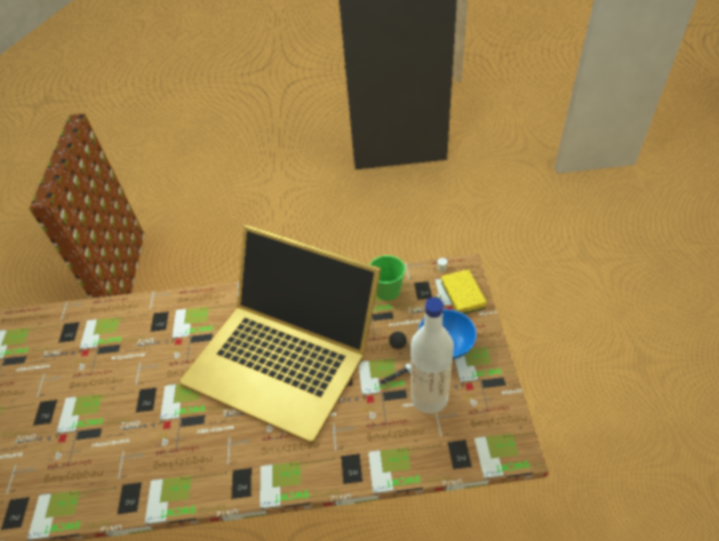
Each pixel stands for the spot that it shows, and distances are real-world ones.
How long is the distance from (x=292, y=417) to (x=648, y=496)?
51.13 inches

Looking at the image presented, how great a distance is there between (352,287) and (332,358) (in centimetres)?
16.3

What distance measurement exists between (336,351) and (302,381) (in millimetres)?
99

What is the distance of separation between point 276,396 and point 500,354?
48.2 centimetres

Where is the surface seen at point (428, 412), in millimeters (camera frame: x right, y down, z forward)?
(137, 284, 1108)

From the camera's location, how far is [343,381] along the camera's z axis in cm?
116.3

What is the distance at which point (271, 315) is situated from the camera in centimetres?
127.9

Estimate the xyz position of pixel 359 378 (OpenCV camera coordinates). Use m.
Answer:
(-0.001, 0.229, 1.178)

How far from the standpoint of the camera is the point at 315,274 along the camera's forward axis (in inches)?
47.16

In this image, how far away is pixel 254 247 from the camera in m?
1.25

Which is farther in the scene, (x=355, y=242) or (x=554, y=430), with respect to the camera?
(x=355, y=242)

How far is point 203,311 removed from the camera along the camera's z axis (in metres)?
1.33

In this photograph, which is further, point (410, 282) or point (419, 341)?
point (410, 282)

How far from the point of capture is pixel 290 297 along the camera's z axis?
1242 mm

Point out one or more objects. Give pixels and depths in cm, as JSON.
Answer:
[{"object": "sponge", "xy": [463, 291], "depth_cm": 128.7}, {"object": "laptop", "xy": [288, 334], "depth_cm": 125.3}, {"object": "bottle", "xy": [431, 361], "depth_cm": 97.4}, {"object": "cup", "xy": [388, 274], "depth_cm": 133.8}]

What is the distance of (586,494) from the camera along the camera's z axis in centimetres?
175.4

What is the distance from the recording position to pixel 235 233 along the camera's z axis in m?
2.69
